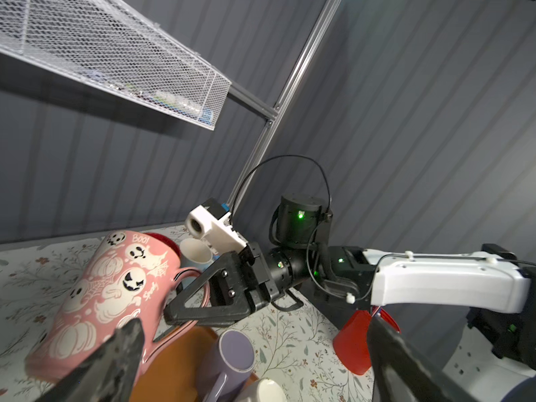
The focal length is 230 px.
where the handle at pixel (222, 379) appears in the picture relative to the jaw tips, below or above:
below
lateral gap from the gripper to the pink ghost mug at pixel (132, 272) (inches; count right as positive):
-4
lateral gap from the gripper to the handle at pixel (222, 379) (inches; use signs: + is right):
-2
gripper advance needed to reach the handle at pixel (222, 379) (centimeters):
14
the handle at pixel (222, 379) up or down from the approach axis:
down
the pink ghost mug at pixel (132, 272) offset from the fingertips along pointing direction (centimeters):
10
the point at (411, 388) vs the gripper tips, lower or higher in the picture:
lower
